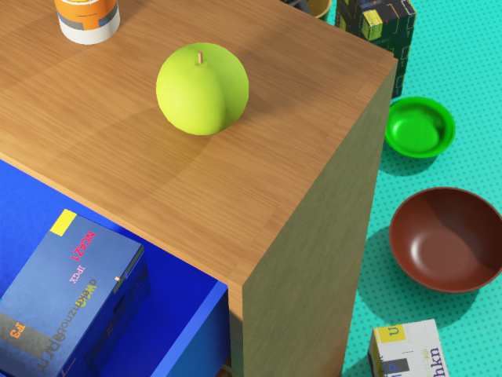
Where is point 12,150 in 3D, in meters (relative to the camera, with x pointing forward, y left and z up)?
(0.713, 0.156, 0.025)

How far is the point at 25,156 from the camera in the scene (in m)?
0.710

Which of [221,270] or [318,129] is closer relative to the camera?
[221,270]

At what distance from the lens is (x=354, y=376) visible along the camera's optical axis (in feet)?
4.090

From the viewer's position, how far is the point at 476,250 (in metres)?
1.328

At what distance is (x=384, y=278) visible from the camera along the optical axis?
1313mm

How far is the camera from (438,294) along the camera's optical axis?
51.24 inches

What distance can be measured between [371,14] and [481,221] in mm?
286

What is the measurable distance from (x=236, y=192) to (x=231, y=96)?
0.062 metres

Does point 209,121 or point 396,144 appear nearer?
point 209,121

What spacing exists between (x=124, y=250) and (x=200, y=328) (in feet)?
0.311

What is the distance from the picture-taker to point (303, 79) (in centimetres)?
74.3

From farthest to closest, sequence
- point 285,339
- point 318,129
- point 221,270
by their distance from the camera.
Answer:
point 285,339
point 318,129
point 221,270

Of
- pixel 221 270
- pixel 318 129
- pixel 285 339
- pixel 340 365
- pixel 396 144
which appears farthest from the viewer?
pixel 396 144

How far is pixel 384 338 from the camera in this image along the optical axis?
3.906 ft

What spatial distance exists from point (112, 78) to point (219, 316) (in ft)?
0.583

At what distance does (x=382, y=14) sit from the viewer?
1.311m

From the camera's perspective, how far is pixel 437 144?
1.409 meters

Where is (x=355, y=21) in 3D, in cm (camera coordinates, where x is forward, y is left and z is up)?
(134.4, -13.0, 20.7)

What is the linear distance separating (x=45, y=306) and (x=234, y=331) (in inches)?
5.01

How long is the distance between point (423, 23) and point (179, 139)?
880mm

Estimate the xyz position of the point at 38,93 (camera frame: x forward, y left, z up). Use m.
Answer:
(0.737, 0.145, 0.064)
